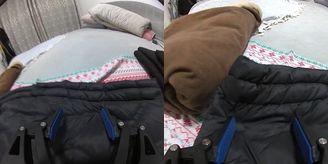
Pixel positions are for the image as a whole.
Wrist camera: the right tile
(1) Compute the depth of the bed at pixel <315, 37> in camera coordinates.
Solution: about 34 cm
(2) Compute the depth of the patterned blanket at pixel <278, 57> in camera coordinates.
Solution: about 26 cm
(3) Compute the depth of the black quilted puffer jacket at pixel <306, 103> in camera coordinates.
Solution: about 12 cm
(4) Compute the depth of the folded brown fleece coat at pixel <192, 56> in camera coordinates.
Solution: about 13 cm
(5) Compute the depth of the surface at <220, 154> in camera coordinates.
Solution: about 7 cm
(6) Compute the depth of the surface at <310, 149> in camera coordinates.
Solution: about 6 cm
